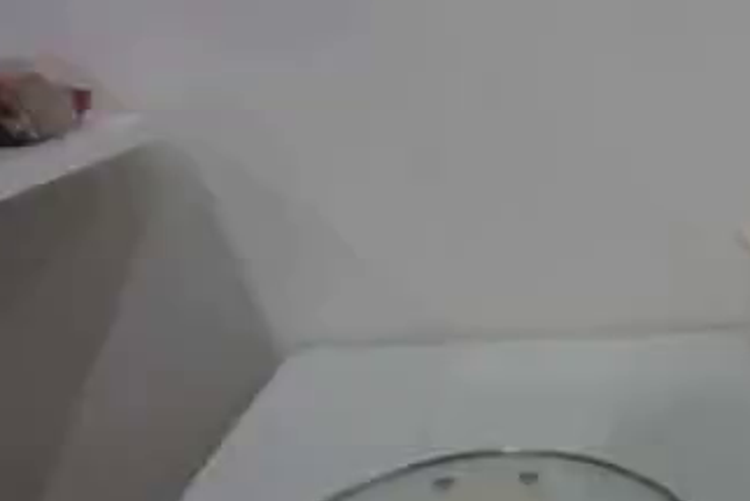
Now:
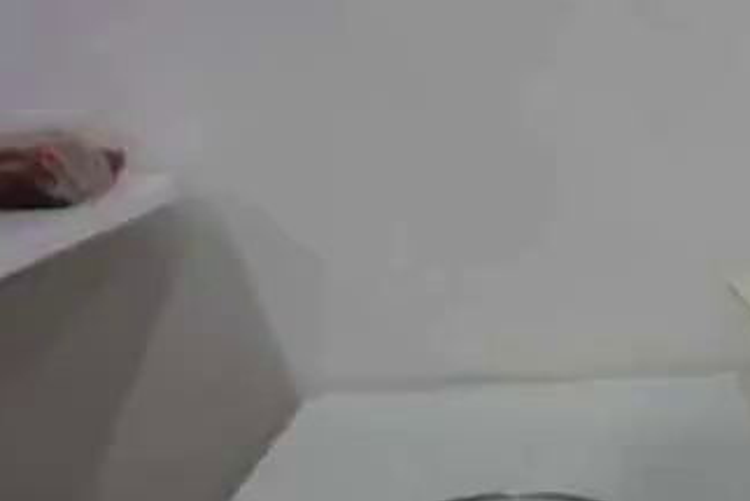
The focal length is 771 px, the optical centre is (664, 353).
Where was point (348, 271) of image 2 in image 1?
[330, 222]
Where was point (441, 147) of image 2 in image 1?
[428, 92]
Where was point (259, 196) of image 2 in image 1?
[236, 141]
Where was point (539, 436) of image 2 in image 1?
[530, 394]
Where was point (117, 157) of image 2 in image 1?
[82, 95]
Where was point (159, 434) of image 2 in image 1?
[133, 390]
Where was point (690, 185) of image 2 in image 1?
[687, 136]
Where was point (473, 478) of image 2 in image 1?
[464, 436]
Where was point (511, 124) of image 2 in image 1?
[502, 69]
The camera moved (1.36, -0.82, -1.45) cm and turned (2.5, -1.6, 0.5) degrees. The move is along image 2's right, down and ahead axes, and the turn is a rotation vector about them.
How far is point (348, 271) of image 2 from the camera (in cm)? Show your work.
Same point in image 1: (330, 222)
Lens distortion: small
Corrected for the turn = (330, 222) rotated by (-2.5, 1.6, -0.5) degrees = (356, 260)
Shift in y = 260 - 271 = -11 px
Pixels from centre = 260 - 353 = -93 px
Depth = (focal length × move down - pixels from centre × move ahead) / shift = (771 × (-0.82) - (-93) × (-1.45)) / (-11) = (-632.22 - 134.85) / (-11) = -767.07 / (-11) = 69.7 cm
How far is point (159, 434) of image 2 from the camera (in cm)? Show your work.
Same point in image 1: (133, 390)
Lens distortion: small
Corrected for the turn = (133, 390) rotated by (-2.5, 1.6, -0.5) degrees = (163, 427)
Shift in y = 427 - 434 = -7 px, too small to triangulate
Depth ≈ 75.5 cm
